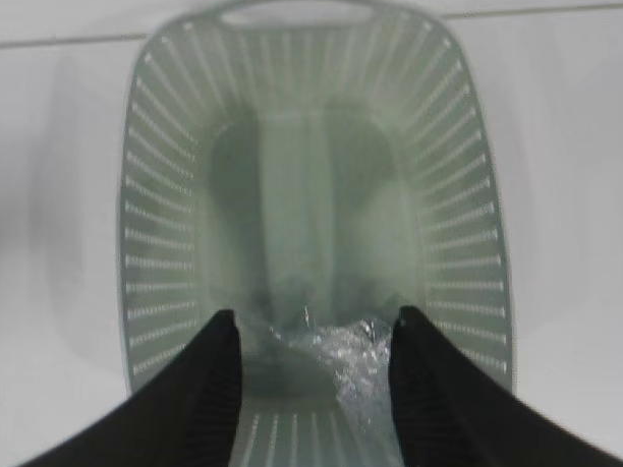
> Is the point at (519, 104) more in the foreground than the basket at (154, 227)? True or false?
false
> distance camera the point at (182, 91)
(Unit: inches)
10.1 in
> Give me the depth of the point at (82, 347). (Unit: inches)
11.2 in
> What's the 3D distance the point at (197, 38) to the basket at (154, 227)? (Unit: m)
0.091 m
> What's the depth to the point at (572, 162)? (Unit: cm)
30.6 cm
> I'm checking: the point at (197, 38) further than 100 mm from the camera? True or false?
true
